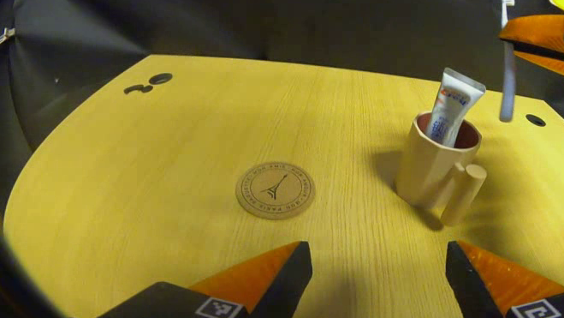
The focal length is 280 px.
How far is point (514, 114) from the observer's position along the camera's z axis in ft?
1.376

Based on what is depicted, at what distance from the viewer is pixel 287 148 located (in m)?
0.375

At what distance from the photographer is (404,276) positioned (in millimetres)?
223

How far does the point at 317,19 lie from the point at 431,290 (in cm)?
52.8

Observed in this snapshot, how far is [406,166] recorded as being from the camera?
0.270 m

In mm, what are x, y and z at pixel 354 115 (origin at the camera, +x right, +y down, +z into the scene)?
(119, -82, 435)

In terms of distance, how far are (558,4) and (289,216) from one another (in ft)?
2.170

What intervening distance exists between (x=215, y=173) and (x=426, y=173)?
0.248 meters

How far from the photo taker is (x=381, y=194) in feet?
1.004

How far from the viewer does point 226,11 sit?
0.493 metres

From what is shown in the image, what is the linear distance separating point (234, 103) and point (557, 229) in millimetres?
549

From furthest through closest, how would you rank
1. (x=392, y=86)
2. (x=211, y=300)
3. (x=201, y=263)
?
(x=392, y=86), (x=201, y=263), (x=211, y=300)

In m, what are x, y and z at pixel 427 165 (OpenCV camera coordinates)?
(0.141, 0.009, 0.241)

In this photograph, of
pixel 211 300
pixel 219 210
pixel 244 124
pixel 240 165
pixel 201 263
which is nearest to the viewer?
pixel 211 300

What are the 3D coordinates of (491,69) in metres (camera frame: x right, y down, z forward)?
(0.445, -0.221, 0.437)

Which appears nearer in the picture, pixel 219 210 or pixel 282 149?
pixel 219 210

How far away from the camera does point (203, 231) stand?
0.277 metres

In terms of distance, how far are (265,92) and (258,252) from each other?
1.096ft

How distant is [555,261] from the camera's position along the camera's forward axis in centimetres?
18.3

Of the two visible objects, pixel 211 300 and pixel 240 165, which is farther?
pixel 240 165

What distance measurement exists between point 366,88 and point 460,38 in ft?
0.757

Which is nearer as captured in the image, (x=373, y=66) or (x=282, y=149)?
(x=282, y=149)

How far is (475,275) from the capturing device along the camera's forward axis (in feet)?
0.300
